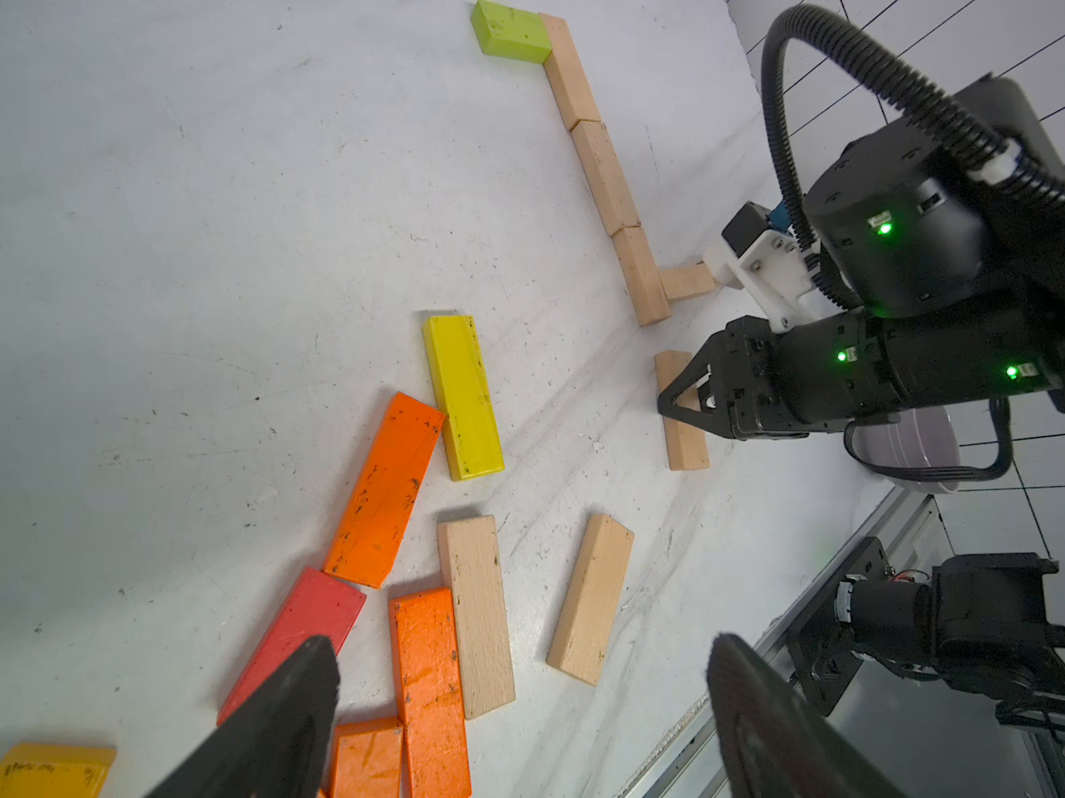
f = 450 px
Give me the width of the yellow block at [470, 433], please.
(A) 4.9 cm
(B) 3.1 cm
B
Find the distance between the yellow block at [470, 433] and the camera.
(A) 108.3 cm
(B) 40.8 cm
(C) 66.5 cm
(D) 25.1 cm
D
Along the viewing direction, how far away is the orange block at [377, 513]?
(A) 21.7 cm
(B) 41.1 cm
(C) 147.7 cm
(D) 77.9 cm
A
Between the red block at [324, 605] and the green block at [510, 31], what's closest to the camera?
(A) the green block
(B) the red block
B
I need the width of the orange block at [377, 513].
(A) 11.2 cm
(B) 3.0 cm
(C) 4.6 cm
(D) 7.2 cm
B
Please estimate the real-world length of the yellow block at [470, 433], taking its longest visible dimension.
(A) 8.8 cm
(B) 5.3 cm
A
